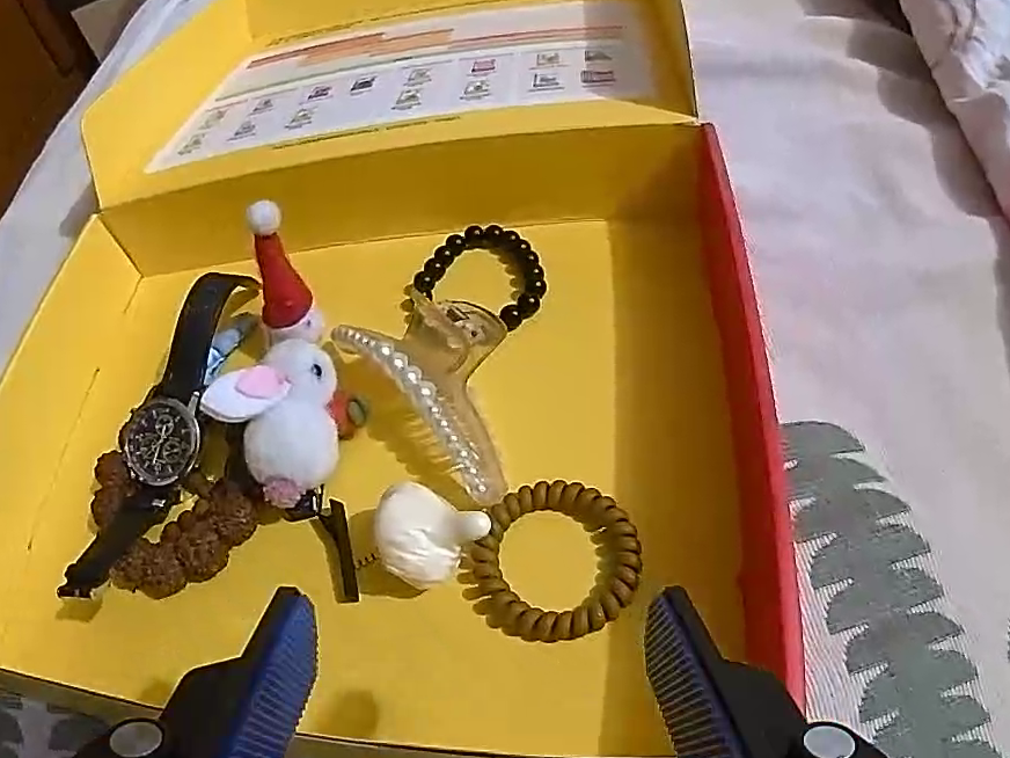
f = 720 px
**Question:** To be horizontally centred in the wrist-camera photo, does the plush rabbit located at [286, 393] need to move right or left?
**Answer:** right

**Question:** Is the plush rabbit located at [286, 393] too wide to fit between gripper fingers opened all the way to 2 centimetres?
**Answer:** Yes

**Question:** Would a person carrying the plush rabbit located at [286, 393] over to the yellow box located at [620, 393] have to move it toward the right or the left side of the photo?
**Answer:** right

